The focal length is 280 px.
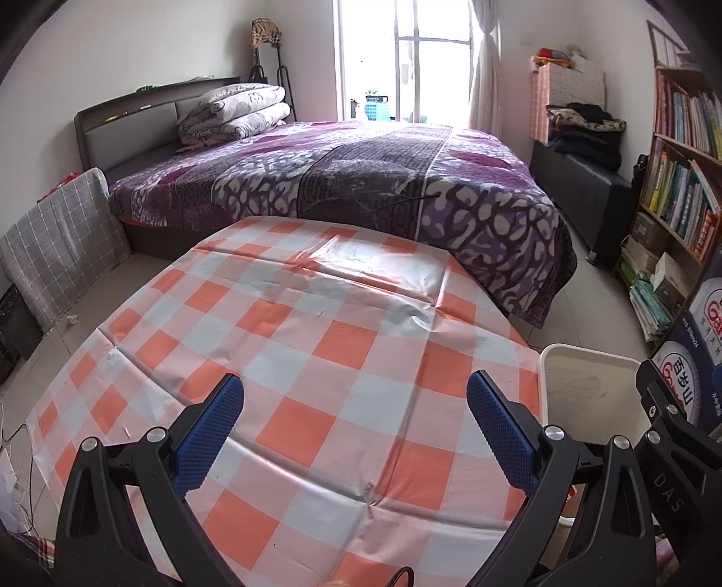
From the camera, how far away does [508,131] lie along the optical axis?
1772 millimetres

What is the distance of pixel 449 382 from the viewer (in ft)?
0.859

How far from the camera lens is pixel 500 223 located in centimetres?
44.3

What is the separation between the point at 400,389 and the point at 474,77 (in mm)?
2502

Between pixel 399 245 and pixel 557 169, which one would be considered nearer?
pixel 399 245

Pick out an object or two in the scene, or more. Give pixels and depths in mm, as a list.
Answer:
- purple patterned cover (361, 176): 524 mm
- orange-and-white checked tablecloth (315, 343): 309 mm

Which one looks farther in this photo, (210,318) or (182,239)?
(182,239)

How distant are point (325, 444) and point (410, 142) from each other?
885 mm

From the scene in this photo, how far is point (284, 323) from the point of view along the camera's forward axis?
0.334 m

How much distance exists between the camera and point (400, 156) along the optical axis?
0.615 m

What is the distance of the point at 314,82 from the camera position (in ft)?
6.781

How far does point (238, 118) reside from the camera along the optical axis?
4.446 ft

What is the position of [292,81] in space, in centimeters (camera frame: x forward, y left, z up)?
(209.1, 63.1, 217.2)

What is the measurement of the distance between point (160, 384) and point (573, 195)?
1.696 metres

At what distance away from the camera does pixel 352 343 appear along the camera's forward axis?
0.308 m

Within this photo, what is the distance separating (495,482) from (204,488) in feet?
0.835

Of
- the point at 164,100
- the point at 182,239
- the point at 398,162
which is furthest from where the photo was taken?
the point at 164,100

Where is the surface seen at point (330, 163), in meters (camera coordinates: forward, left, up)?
(0.585, 0.057, 0.311)
